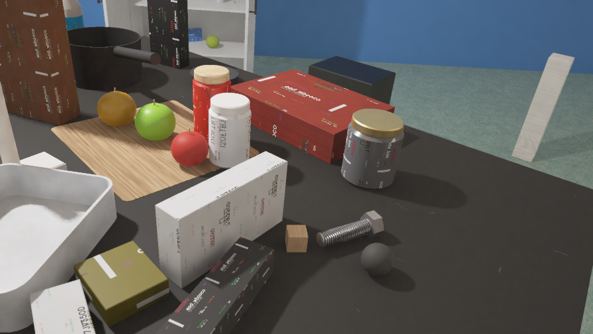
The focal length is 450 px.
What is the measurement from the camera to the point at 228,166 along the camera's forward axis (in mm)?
736

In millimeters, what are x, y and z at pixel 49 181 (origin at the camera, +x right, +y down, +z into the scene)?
(-335, 19, 613)

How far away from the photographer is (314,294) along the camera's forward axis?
524 mm

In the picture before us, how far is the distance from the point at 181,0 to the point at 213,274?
79.9 centimetres

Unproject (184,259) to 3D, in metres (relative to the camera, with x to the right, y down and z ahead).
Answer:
(-0.123, 0.102, 0.497)

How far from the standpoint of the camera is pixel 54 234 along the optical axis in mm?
568

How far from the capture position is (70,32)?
102.3cm

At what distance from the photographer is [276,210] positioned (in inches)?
24.20

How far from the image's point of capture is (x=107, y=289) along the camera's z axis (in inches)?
18.45

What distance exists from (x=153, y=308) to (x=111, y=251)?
86mm

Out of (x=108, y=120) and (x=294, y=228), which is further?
(x=108, y=120)

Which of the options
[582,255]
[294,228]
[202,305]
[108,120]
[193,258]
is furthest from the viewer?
[108,120]

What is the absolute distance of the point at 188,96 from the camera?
1.00 meters

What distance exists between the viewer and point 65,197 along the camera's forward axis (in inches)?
24.55

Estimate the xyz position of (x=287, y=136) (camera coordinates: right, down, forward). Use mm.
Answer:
(-17, -56, 842)

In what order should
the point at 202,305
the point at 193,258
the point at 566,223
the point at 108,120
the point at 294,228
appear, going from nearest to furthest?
the point at 202,305 → the point at 193,258 → the point at 294,228 → the point at 566,223 → the point at 108,120

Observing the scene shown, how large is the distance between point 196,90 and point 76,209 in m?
0.27

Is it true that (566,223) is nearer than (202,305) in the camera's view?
No

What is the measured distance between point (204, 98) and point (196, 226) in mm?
319

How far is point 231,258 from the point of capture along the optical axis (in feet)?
1.67

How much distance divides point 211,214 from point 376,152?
0.975 ft

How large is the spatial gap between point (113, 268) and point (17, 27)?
504 mm
